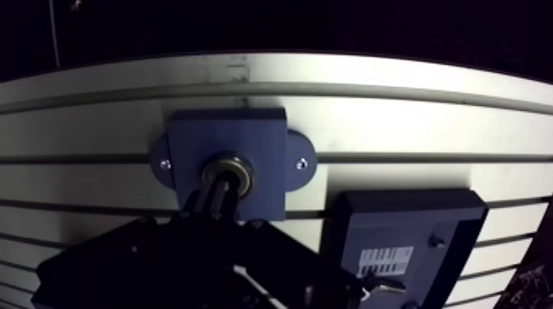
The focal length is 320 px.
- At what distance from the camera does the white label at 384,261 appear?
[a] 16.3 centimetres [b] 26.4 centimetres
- [b]
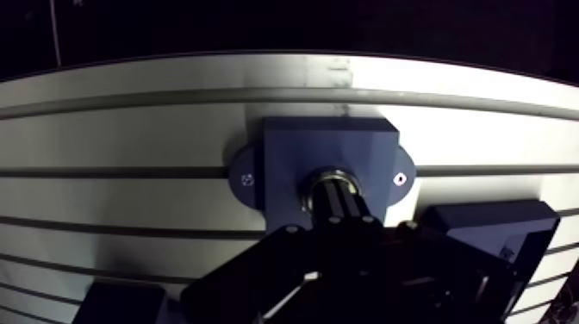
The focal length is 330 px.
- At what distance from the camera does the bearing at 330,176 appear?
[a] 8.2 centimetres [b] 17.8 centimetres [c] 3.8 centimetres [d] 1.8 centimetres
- [b]
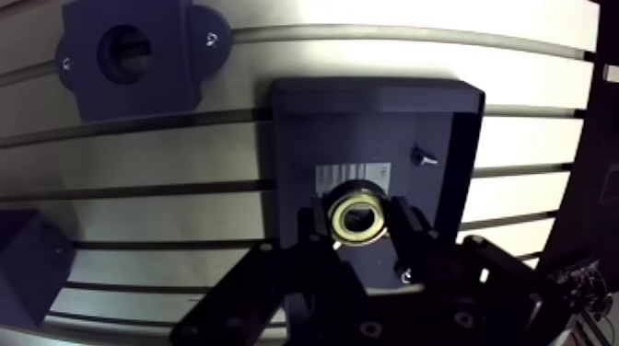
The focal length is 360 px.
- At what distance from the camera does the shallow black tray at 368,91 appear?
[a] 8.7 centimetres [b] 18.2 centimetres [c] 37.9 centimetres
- [b]
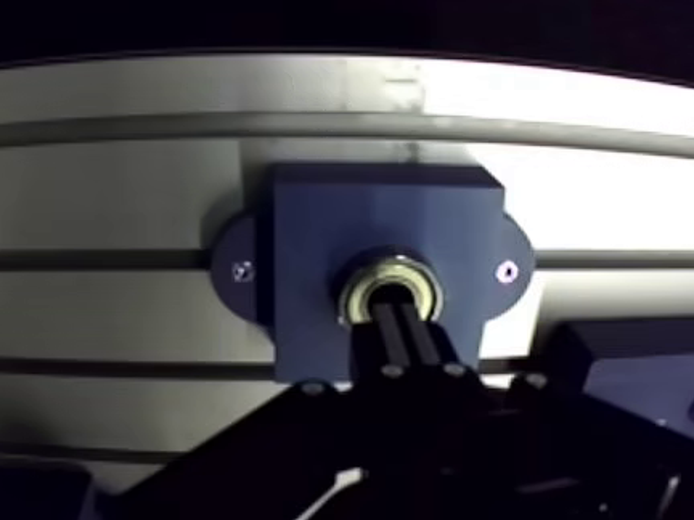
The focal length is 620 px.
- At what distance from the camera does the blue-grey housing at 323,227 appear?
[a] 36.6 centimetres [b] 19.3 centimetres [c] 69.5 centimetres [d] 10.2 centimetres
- [b]
